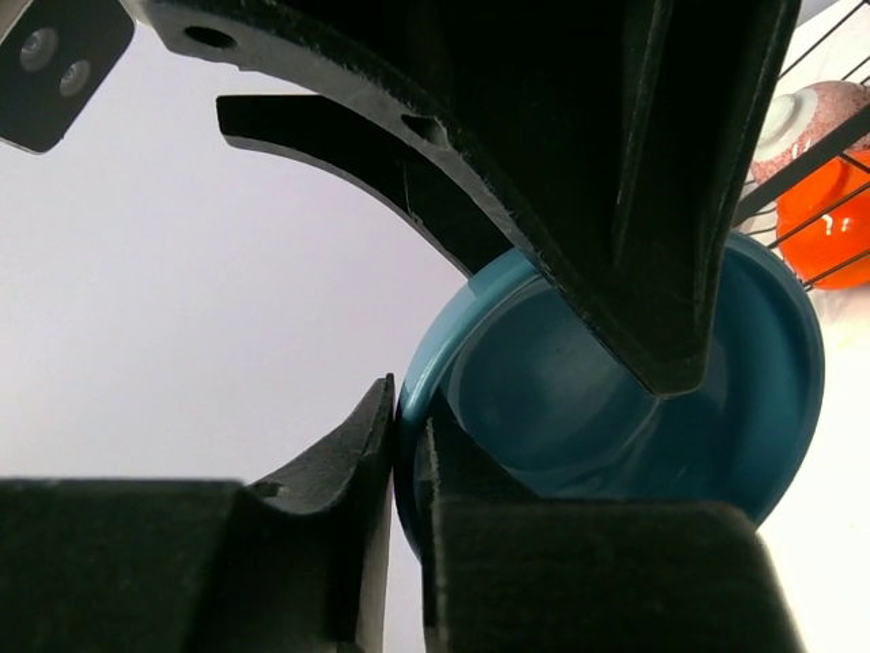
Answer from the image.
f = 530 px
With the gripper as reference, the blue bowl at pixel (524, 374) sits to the right.
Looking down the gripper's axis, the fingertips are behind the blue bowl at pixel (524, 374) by 0.6 in.
